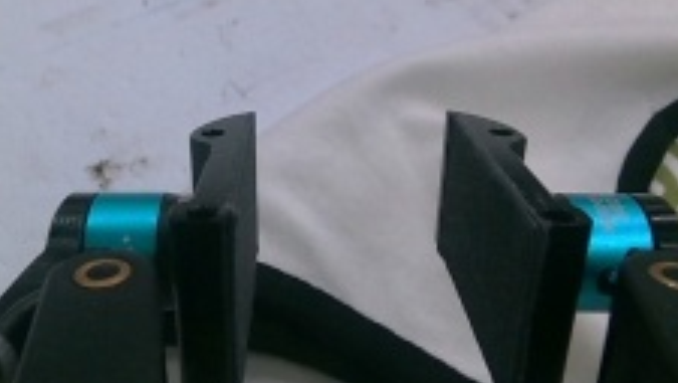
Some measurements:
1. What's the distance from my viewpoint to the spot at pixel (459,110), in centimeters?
17.7 cm
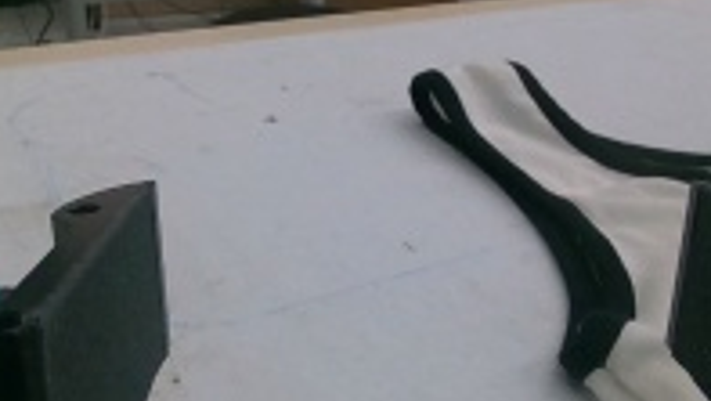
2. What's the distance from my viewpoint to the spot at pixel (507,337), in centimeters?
20.9 cm
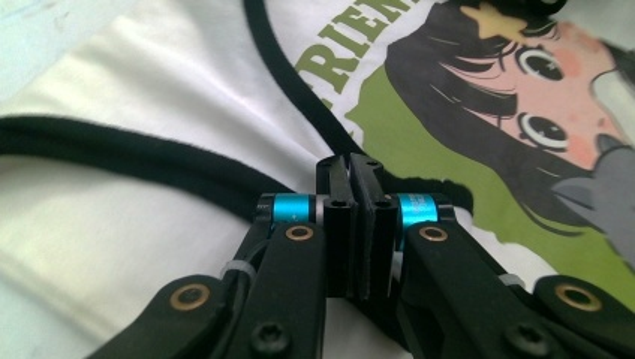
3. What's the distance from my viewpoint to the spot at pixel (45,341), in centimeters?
8.9 cm
